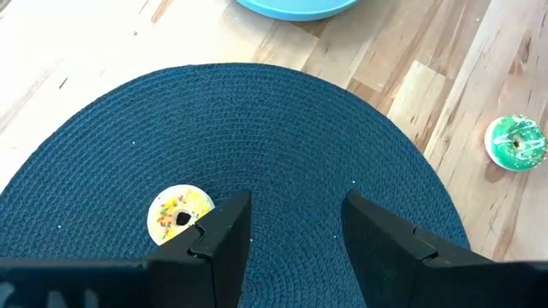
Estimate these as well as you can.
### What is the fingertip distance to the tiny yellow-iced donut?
approximately 12.7cm

